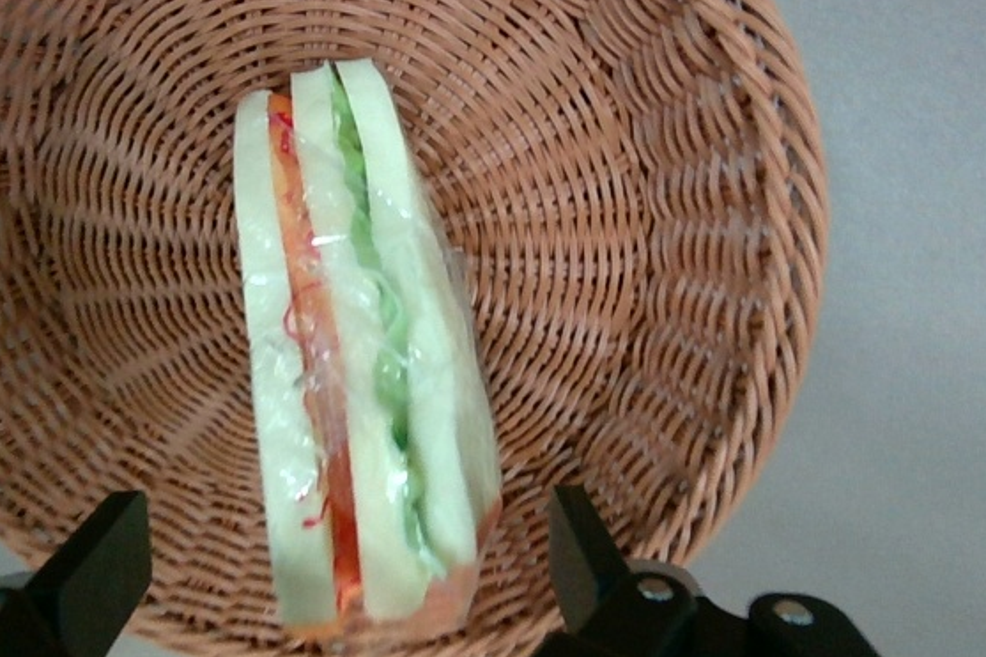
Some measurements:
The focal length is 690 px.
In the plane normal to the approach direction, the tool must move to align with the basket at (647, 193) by 81 millimeters to the right and 67 millimeters up.
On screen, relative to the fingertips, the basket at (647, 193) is higher.
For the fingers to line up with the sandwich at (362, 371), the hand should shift 5 millimeters to the left.
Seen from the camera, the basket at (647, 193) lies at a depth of 227 millimeters.
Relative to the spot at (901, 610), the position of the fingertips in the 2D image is higher.
